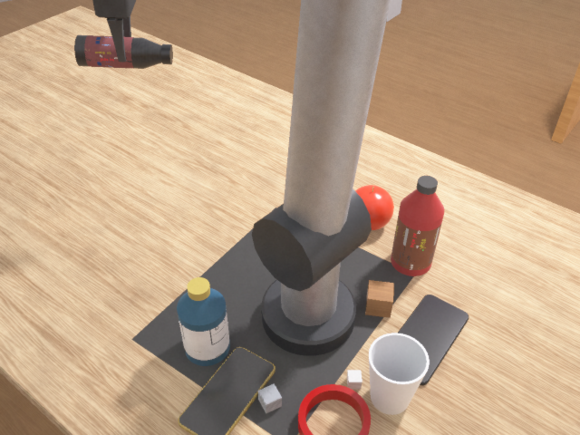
Of the pair the spot at 142,227 and the bottle near 203,323, the one farther out is the spot at 142,227.
From the camera's viewpoint, the farther of the spot at 388,205 and the cube near 270,398 is the spot at 388,205.
In this photo, of the spot at 388,63 and the spot at 369,295, the more distant one is the spot at 388,63.
From where the picture was taken, the spot at 238,96 is about one hundred forty centimetres away.
Seen from the camera, the spot at 171,186 lies at a depth of one hundred sixteen centimetres.
The Euclidean distance from the bottle near 203,323 to the cube near 270,398 measures thirteen centimetres.
